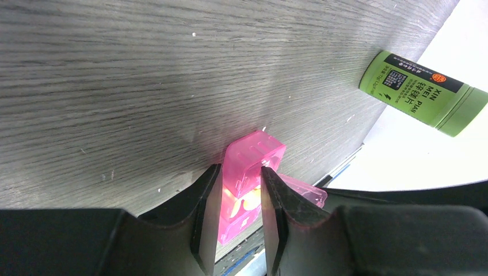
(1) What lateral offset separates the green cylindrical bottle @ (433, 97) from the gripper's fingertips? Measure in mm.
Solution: right by 185 millimetres
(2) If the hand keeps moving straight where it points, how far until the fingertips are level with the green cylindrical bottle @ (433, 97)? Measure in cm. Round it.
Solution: 10 centimetres
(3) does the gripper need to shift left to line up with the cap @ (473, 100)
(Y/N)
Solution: N
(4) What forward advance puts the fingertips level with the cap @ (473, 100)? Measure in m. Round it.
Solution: 0.08 metres
